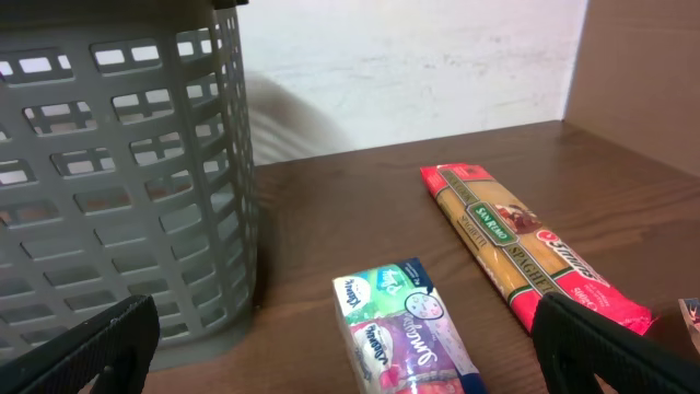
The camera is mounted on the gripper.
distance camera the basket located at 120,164 Around 17.3 cm.
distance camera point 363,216 Around 45.1 cm.
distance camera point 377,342 Around 22.0 cm.
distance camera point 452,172 Around 47.0 cm.
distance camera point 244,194 Around 26.9 cm.
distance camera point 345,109 Around 59.9 cm.
